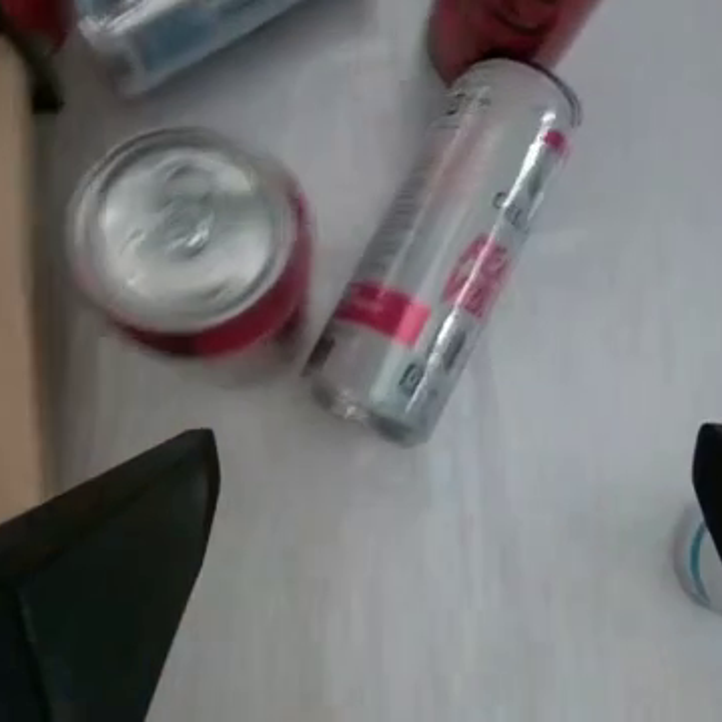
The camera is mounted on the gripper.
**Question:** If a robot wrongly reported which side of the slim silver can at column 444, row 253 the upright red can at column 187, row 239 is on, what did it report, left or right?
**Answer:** right

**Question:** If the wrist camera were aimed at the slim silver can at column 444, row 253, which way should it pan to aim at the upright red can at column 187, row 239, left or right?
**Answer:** left

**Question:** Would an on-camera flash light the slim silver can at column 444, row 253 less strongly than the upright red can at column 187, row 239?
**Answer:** yes

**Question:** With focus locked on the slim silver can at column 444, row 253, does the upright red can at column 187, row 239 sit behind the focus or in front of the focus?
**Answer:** in front of the focus

